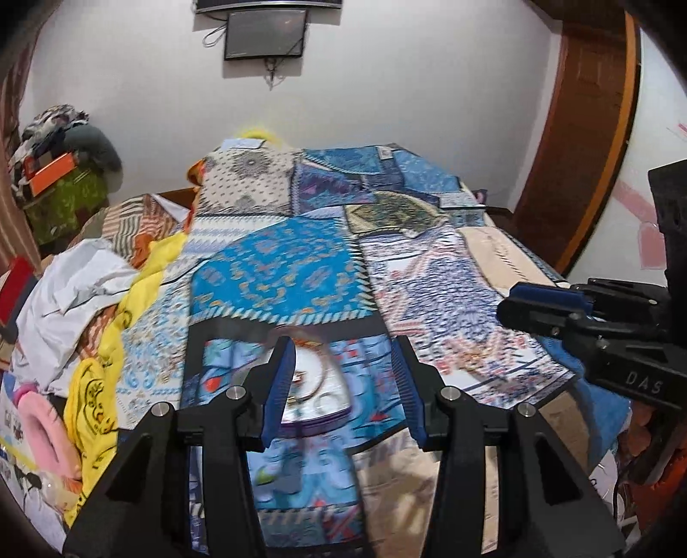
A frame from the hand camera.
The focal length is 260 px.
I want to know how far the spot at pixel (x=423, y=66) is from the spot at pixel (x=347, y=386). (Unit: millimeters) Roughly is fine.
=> Around 1678 millimeters.
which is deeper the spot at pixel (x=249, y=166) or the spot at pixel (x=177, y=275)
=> The spot at pixel (x=249, y=166) sits farther back.
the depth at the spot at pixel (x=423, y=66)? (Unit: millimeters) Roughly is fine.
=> The spot at pixel (x=423, y=66) sits about 1126 millimeters away.
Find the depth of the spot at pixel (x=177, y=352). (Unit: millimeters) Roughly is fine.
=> 241 millimeters, roughly.
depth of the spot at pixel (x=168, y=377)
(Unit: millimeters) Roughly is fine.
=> I'd say 223 millimeters.
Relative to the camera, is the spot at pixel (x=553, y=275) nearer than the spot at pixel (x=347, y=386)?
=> no
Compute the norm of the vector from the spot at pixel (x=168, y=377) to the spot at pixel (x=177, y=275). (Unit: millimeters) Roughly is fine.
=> The distance is about 200 millimeters.
